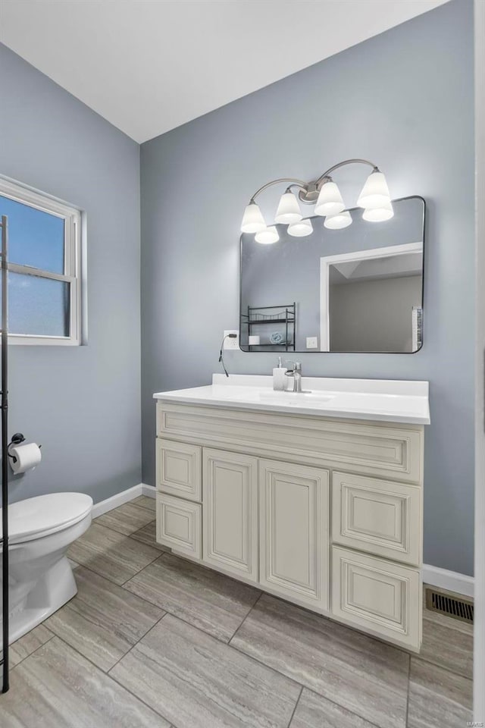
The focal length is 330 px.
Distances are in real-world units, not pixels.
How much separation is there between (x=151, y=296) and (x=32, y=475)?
140cm

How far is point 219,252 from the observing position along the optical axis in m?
2.20

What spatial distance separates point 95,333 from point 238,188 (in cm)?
132

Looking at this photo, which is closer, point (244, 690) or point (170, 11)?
point (244, 690)

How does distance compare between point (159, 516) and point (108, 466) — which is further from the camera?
point (108, 466)

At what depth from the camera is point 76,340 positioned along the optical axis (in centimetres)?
216

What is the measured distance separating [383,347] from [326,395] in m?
0.38

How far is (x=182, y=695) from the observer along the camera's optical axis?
1.08 m

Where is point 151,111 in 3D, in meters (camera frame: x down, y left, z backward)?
(-1.66, 0.60, -2.20)

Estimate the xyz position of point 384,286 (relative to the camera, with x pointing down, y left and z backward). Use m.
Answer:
(-0.39, -0.72, -1.70)

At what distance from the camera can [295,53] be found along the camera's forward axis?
1793 mm

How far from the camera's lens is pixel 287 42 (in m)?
1.73

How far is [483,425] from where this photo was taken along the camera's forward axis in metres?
0.42

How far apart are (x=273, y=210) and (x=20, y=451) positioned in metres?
1.90

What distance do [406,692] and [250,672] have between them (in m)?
0.51

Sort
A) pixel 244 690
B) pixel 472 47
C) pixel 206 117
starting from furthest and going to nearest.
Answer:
pixel 206 117 → pixel 472 47 → pixel 244 690

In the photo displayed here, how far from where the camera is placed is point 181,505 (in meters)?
1.65

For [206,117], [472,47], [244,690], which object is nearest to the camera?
[244,690]

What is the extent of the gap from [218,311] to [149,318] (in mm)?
632

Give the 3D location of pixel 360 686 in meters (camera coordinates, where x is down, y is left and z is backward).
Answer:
(1.08, -0.39, -1.12)

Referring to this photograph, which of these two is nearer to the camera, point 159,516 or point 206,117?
point 159,516

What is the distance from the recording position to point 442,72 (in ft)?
5.06

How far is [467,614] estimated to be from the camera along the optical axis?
1429mm
